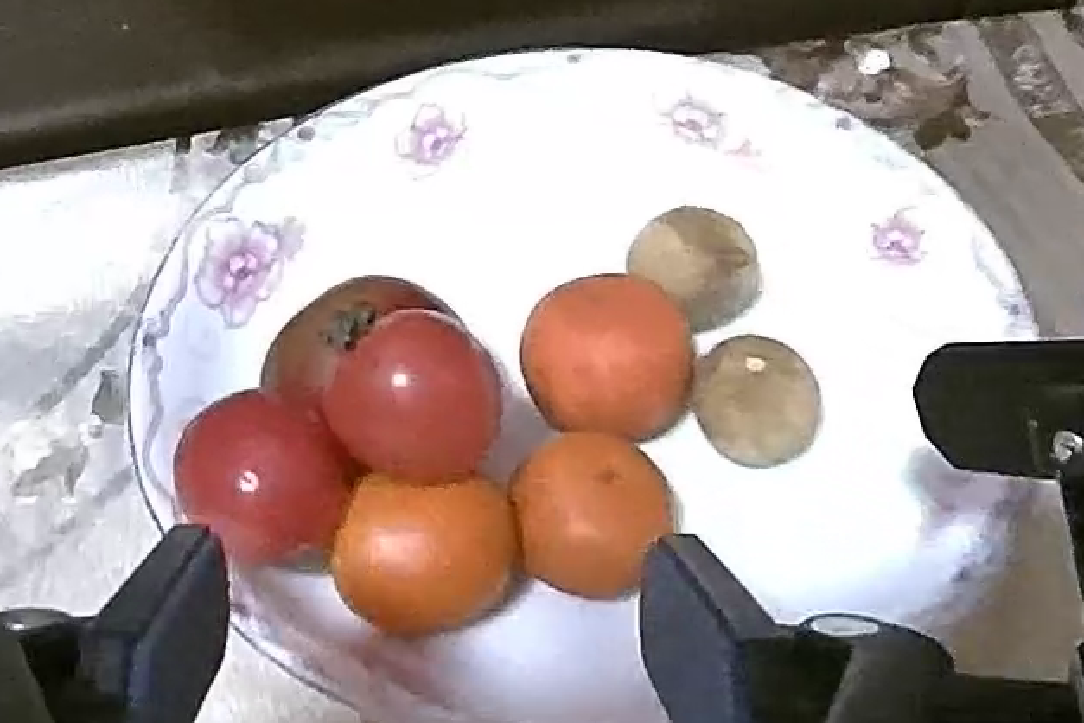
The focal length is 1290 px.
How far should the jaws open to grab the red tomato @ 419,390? Around 2.9 cm
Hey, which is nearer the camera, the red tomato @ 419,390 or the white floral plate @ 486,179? The red tomato
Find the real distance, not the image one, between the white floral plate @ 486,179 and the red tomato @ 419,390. Around 10.7 cm
